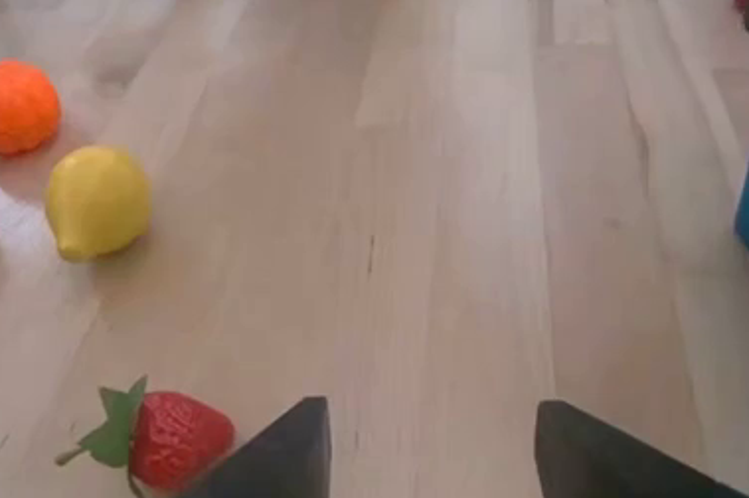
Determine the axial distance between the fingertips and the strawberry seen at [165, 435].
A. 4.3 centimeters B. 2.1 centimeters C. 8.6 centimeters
C
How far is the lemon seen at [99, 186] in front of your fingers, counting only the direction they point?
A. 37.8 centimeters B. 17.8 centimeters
B
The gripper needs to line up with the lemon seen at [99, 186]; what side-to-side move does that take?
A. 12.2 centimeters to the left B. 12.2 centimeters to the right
A
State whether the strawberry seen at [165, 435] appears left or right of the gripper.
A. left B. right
A
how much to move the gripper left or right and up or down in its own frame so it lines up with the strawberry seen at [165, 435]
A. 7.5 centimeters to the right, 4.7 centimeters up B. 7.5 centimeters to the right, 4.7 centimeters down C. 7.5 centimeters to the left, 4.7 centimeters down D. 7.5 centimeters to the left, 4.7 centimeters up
C
